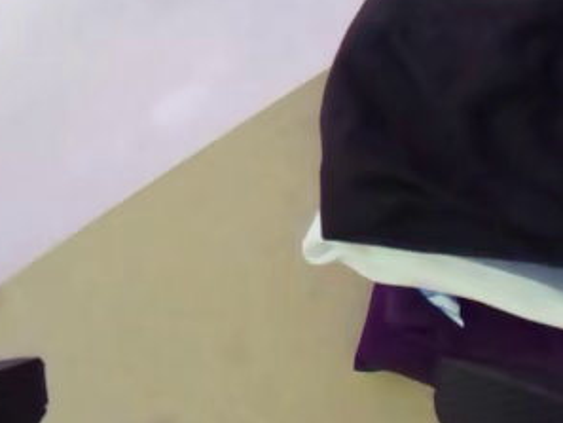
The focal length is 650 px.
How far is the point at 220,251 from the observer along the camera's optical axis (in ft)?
1.43

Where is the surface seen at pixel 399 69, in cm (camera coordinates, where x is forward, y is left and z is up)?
(23.8, -4.4, 5.3)

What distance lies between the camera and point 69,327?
450mm

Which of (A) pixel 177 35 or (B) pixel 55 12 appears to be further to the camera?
(A) pixel 177 35

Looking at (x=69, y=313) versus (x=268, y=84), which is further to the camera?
(x=268, y=84)

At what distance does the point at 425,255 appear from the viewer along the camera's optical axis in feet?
0.88

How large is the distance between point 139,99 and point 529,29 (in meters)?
0.41

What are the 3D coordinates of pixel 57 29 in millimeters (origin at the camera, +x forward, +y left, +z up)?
(469, 171, 141)

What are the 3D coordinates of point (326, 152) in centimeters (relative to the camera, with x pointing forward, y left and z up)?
(25.6, -1.8, 2.3)

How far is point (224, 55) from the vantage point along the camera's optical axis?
22.10 inches

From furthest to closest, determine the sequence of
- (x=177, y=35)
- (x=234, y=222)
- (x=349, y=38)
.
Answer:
(x=177, y=35)
(x=234, y=222)
(x=349, y=38)

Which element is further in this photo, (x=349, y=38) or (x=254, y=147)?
(x=254, y=147)

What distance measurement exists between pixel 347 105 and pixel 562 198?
0.09 meters

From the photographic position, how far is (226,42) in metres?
0.55

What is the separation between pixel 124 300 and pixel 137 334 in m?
0.03

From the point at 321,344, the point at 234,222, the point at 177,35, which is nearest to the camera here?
the point at 321,344

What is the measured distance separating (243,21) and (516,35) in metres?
0.36

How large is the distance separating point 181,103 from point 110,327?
0.23 m

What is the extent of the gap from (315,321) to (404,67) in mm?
198

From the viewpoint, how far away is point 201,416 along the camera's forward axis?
38.9 cm

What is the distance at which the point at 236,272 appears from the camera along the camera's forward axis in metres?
0.42

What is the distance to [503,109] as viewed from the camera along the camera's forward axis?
0.697 ft

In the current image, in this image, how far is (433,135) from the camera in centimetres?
22.8
